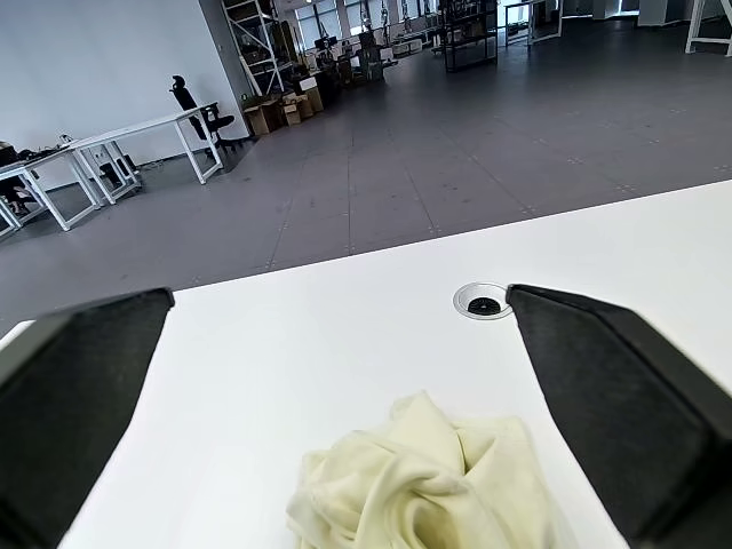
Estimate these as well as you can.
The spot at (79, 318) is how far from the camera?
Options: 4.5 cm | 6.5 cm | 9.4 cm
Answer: 6.5 cm
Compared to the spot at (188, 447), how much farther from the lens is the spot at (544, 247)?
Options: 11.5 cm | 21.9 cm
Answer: 11.5 cm
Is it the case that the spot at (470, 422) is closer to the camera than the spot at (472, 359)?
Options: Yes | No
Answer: Yes
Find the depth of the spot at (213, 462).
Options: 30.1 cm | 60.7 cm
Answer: 30.1 cm
